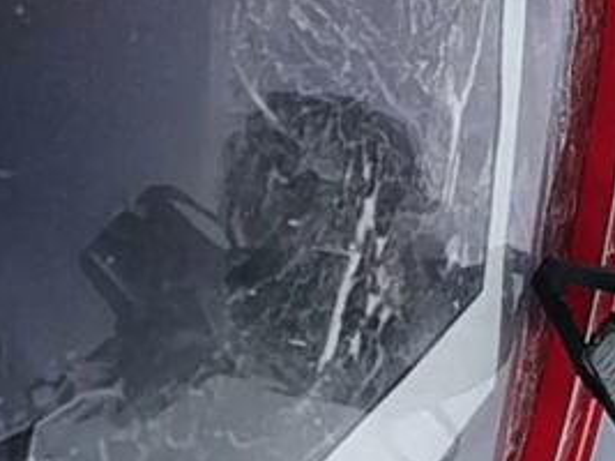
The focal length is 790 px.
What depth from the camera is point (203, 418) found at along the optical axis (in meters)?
0.126

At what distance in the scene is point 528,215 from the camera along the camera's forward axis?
12.38 inches

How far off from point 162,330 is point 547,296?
0.883 feet

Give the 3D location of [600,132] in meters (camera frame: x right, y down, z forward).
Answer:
(0.167, -0.057, 0.429)

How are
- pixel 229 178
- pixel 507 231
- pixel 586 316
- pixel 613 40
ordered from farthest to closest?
pixel 613 40 > pixel 586 316 > pixel 507 231 > pixel 229 178

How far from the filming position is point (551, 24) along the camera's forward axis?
0.301 meters

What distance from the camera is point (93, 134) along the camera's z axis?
0.092m

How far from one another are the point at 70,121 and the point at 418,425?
0.171 meters

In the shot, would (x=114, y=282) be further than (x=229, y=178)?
No

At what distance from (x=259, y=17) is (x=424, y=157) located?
0.086 metres

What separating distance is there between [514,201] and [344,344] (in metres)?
0.143

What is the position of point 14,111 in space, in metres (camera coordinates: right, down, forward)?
(-0.031, -0.013, 0.080)

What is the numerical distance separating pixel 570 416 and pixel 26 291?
0.413 m

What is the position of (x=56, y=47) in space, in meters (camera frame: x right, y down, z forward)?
(-0.028, -0.021, 0.084)

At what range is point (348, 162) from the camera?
0.157 m

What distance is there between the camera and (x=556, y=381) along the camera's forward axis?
0.429 m

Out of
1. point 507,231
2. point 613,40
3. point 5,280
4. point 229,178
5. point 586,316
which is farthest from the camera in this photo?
point 613,40

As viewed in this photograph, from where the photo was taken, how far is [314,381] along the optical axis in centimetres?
16.1

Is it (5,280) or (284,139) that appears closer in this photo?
(5,280)

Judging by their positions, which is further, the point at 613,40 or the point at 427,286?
the point at 613,40

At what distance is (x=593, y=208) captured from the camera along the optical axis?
42.8 centimetres

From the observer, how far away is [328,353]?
16.4 cm
